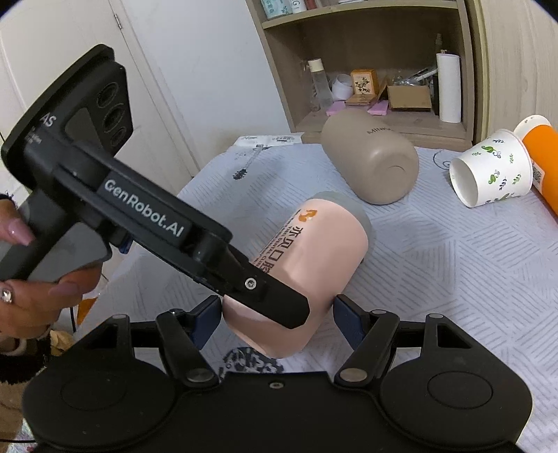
Find a pink cup. Give the pixel, then the depth in cm.
(x=313, y=258), 14.7 cm
